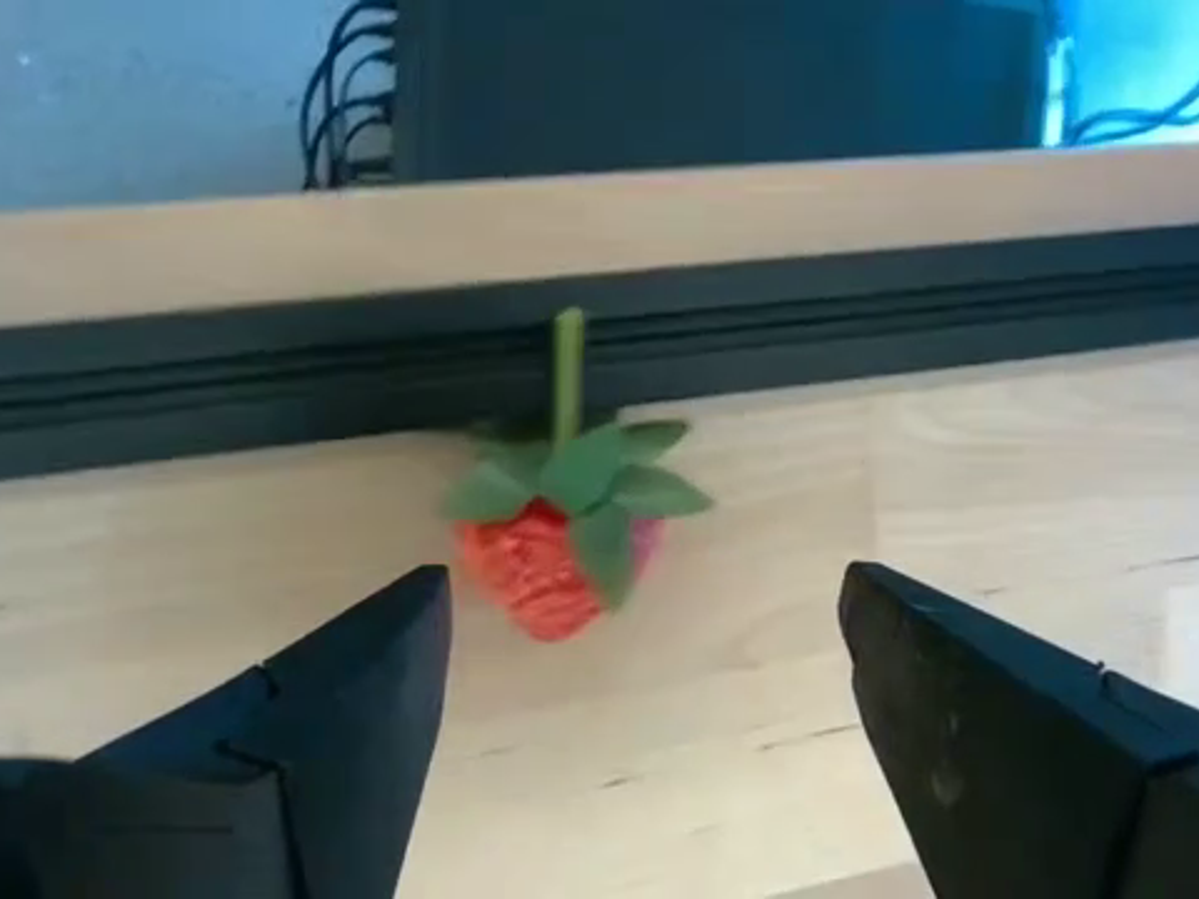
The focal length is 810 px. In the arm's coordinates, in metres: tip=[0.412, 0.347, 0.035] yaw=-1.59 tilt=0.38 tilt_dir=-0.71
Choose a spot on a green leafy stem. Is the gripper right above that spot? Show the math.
Green leafy stem: pixel (590, 465)
Going straight down, the gripper lands at: (606, 585)
Offset right in the image ≈ -0.001 m
Offset up in the image ≈ 0.018 m
Image right, in the arm's axes = (cos(yaw), sin(yaw)) = (cos(-1.59), sin(-1.59)) = (-0.019, -1.000)
Image up, in the arm's axes = (-sin(yaw), cos(yaw)) = (1.000, -0.019)
Move = offset right × image right + offset up × image up = -0.001 × (-0.019, -1.000) + 0.018 × (1.000, -0.019) = (0.018, 0.001) m
Goal = tip + move = (0.412, 0.347) + (0.018, 0.001) = (0.430, 0.348) m
Length of the move = √(0.018² + 0.001²) = 0.018 m
Lined up (within 0.02 m)? 0.018 < 0.02, so yes
